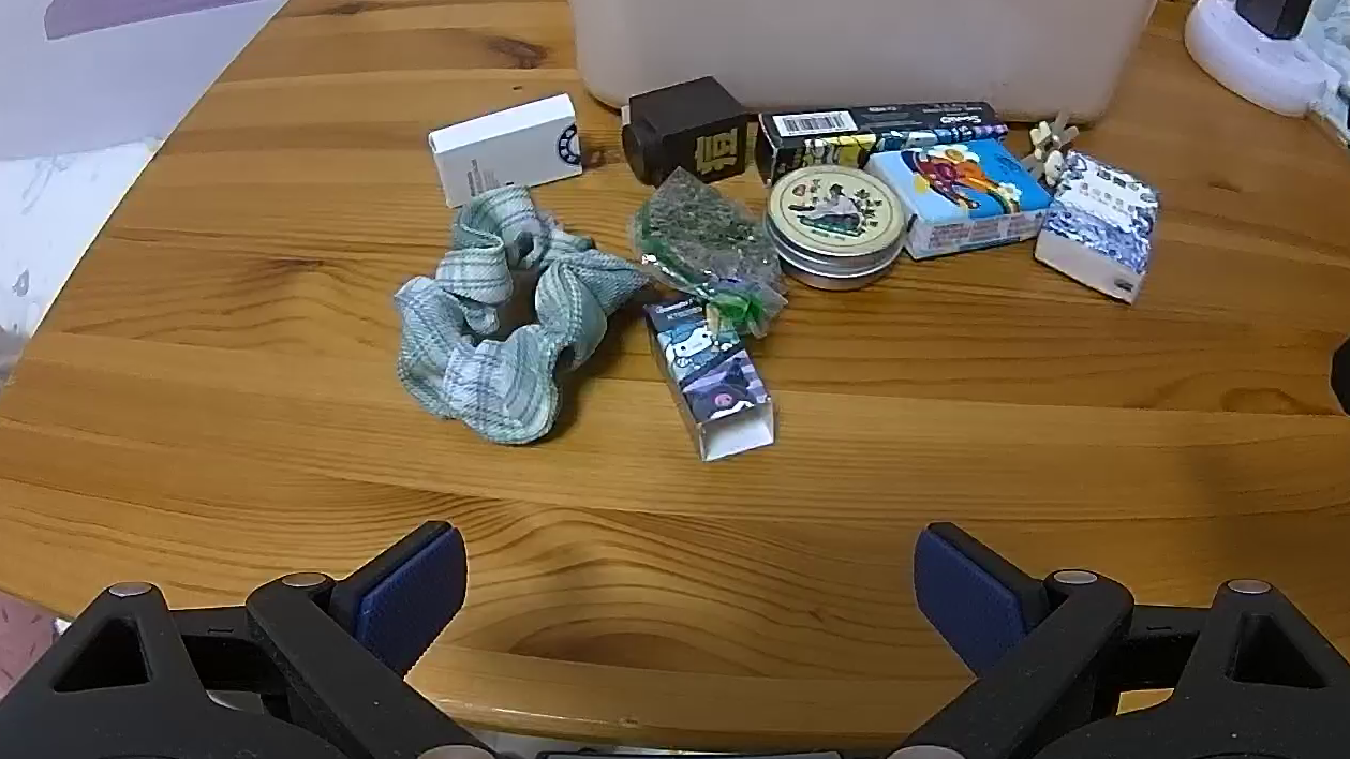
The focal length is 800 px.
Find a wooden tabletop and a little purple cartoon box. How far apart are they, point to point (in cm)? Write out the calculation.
Wooden tabletop: at (909, 413), depth ≈ 25.8 cm
Little purple cartoon box: at (711, 381), depth ≈ 23.6 cm
Offset across the image ≈ 6.7 cm
Depth offset = 25.8 - 23.6 = 2.2 cm
Distance = √(offset across the image² + depth offset²) = √(6.7² + 2.2²) = 7.1 cm
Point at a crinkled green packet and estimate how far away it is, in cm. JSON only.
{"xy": [706, 241], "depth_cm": 26.2}
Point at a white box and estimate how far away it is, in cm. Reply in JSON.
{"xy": [509, 163], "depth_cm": 31.5}
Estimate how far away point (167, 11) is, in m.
0.65
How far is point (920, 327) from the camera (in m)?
0.28
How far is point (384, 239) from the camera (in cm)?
30.8
